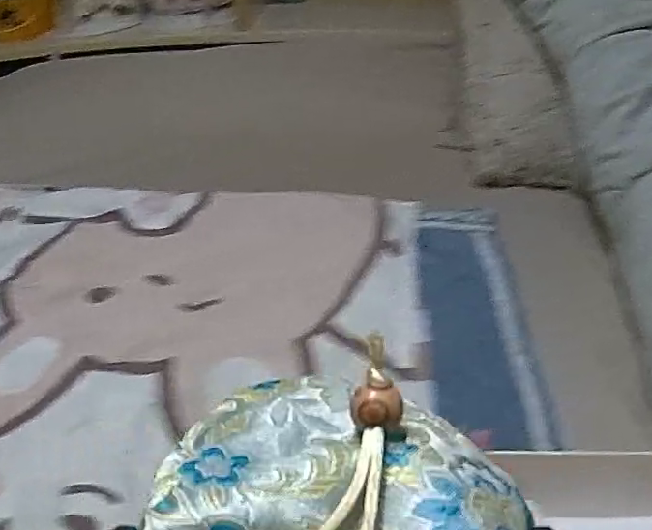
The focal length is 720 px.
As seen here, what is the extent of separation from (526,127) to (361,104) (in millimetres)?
255

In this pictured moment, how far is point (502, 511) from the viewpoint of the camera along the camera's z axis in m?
0.119

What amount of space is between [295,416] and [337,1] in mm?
1326

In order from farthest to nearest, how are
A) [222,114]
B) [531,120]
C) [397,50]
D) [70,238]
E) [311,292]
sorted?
[397,50] → [222,114] → [531,120] → [70,238] → [311,292]

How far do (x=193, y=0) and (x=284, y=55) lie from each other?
234mm

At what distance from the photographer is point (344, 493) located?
0.381 feet

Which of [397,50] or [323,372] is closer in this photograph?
[323,372]

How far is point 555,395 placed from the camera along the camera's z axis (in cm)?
49.4

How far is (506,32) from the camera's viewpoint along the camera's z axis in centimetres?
84.4

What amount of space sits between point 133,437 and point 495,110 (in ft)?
1.823

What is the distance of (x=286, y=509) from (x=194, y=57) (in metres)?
1.079

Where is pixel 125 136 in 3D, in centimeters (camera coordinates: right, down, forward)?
(-25.0, -16.4, 87.2)

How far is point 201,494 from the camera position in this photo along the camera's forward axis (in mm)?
118

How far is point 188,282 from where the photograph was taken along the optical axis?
591mm

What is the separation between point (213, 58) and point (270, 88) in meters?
0.160

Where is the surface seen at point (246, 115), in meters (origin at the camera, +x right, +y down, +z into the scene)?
(-0.103, -0.196, 0.922)

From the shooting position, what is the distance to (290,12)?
1.287 metres

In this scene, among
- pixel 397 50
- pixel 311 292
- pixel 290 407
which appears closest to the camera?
pixel 290 407

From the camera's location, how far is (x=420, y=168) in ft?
2.678

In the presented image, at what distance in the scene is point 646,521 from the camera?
372 mm

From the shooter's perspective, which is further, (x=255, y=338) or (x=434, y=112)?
(x=434, y=112)

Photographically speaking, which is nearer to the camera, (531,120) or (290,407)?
(290,407)

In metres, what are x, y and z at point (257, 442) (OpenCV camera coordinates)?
(-0.013, 0.032, 0.129)
